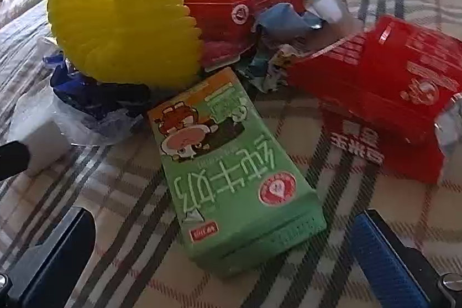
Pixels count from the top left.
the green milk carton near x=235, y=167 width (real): 4.7 cm
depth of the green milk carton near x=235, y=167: 12.8 cm
